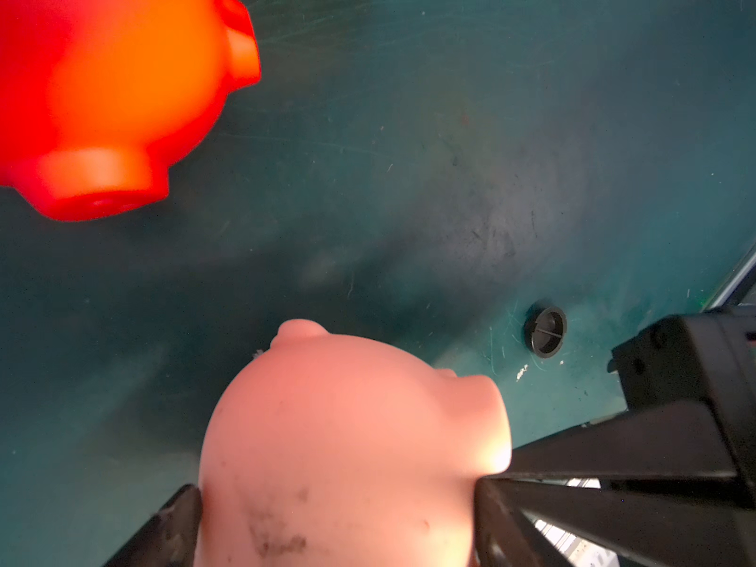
[request] To reach the red piggy bank at <57, 99>, how far do I go left or right, up or down, forward or back (inches)?
[reply] 2.1 inches to the left; 3.6 inches up; 0.3 inches forward
[request] Robot, how far are your fingertips from the peach-pink piggy bank at <354, 442> (inches)?
[reply] 0.7 inches
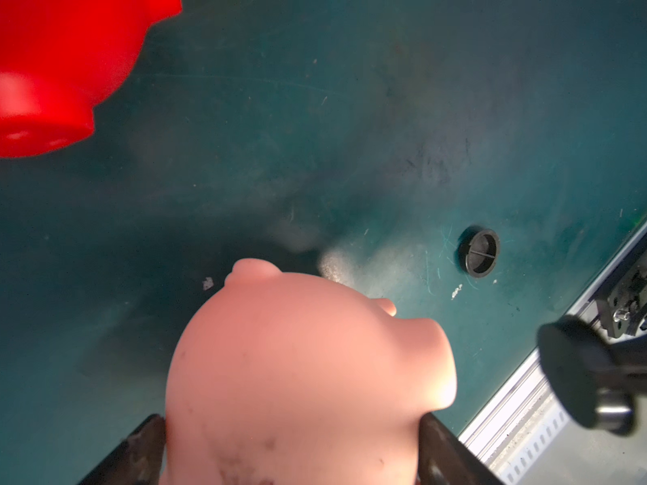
[request] To reach the peach-pink piggy bank, how far do I go left or right, up or down, forward or back (inches)?
[reply] 0.2 inches to the right; 0.7 inches up; 0.3 inches back
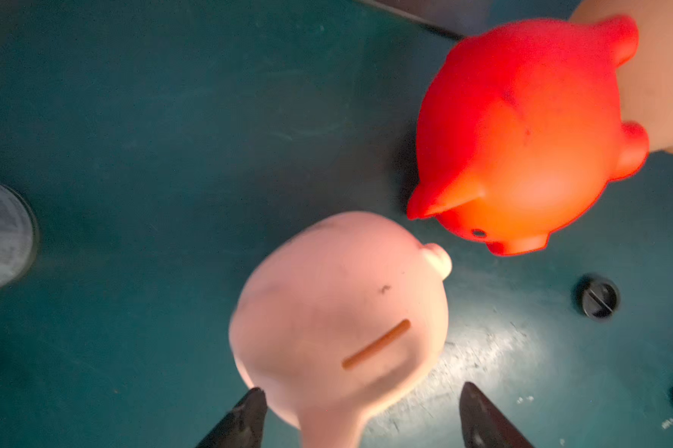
[request] To reach the red piggy bank, how far do I go left or right, up or down, forward or back (inches)?
[reply] 3.0 inches to the right; 2.8 inches up; 2.3 inches forward
